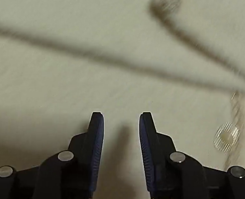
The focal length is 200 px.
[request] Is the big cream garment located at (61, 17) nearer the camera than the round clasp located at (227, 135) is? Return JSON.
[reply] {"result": true}
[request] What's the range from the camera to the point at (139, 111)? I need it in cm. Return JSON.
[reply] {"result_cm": 16.0}
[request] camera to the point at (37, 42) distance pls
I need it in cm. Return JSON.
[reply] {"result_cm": 14.2}
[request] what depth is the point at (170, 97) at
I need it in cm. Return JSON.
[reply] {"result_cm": 16.7}
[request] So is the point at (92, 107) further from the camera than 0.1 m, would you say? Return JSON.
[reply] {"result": true}
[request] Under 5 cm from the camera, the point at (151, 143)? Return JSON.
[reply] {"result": false}
